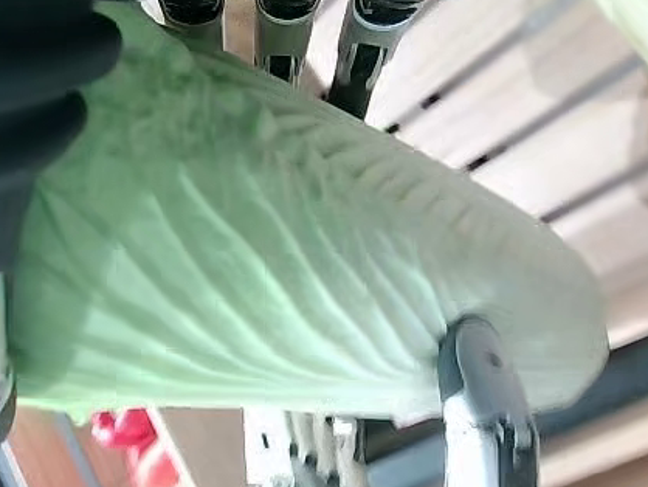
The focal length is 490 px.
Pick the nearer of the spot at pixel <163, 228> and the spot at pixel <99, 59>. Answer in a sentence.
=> The spot at pixel <99, 59> is nearer the lens.
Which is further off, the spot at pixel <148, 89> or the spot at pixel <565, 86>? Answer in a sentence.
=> I think the spot at pixel <565, 86>.
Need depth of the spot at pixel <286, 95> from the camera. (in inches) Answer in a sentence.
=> The camera is 4.5 inches from the spot at pixel <286, 95>.
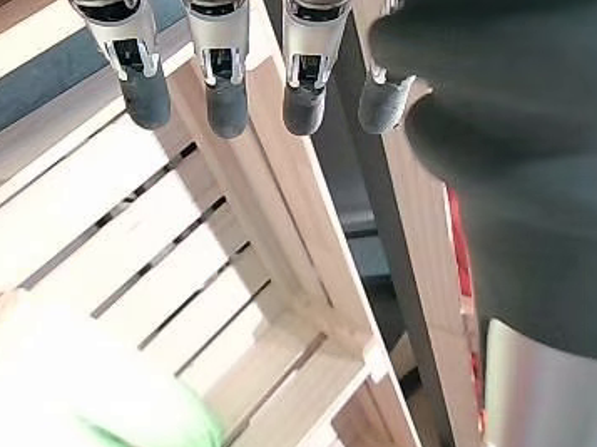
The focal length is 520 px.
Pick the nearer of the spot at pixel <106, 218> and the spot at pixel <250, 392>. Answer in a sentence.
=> The spot at pixel <106, 218> is nearer the lens.
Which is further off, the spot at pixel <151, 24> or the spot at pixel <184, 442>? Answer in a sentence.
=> I think the spot at pixel <184, 442>.
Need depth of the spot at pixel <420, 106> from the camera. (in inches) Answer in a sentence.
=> The camera is 2.6 inches from the spot at pixel <420, 106>.
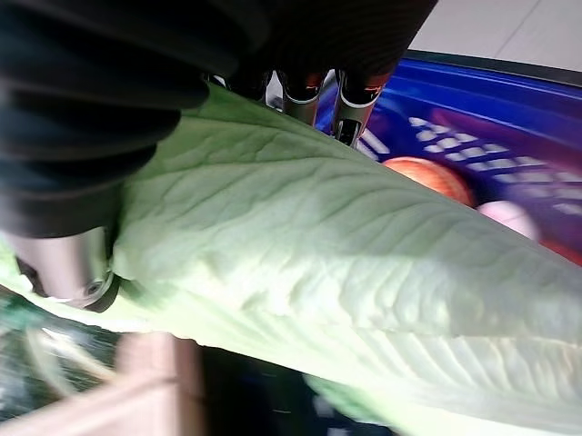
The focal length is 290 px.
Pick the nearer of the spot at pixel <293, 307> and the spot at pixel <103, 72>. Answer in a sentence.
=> The spot at pixel <103, 72> is nearer the lens.
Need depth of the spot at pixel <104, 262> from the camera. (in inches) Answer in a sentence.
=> The camera is 3.0 inches from the spot at pixel <104, 262>.
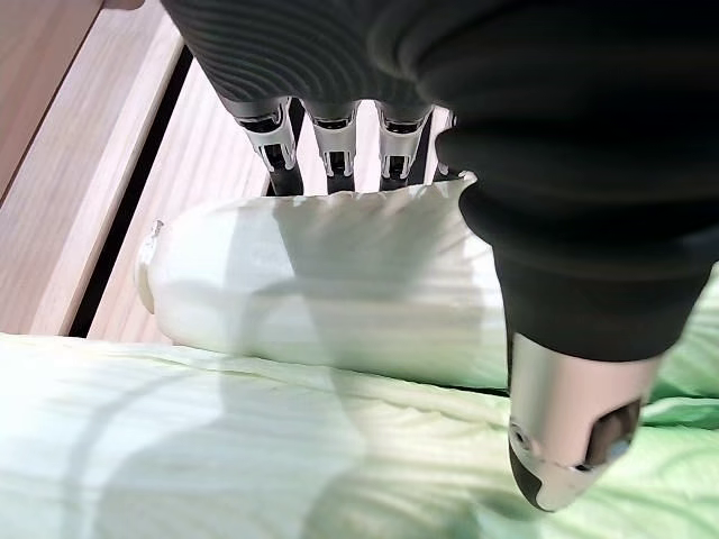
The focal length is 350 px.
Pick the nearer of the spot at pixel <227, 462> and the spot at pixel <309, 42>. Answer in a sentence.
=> The spot at pixel <309, 42> is nearer the lens.
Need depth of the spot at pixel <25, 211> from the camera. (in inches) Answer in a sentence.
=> The camera is 7.2 inches from the spot at pixel <25, 211>.
